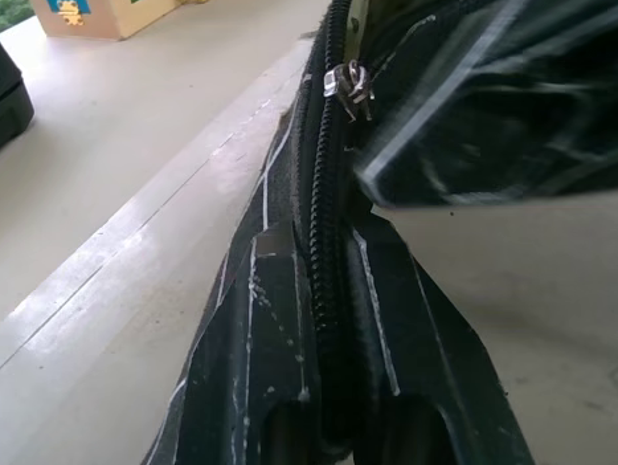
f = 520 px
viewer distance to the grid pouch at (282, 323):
6.2 cm.
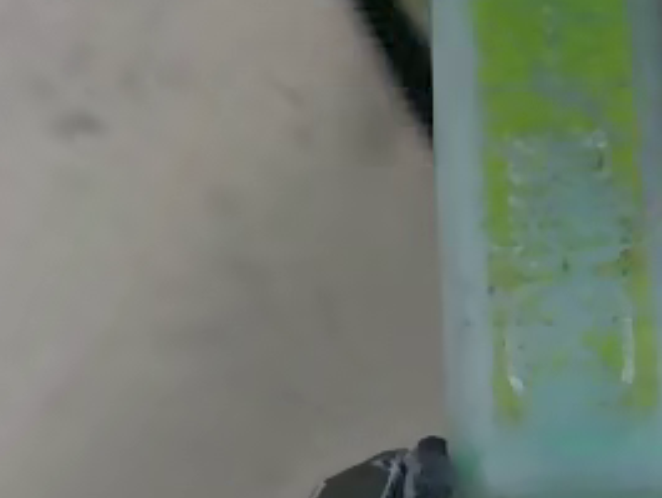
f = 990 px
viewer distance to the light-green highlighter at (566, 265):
9.2 cm.
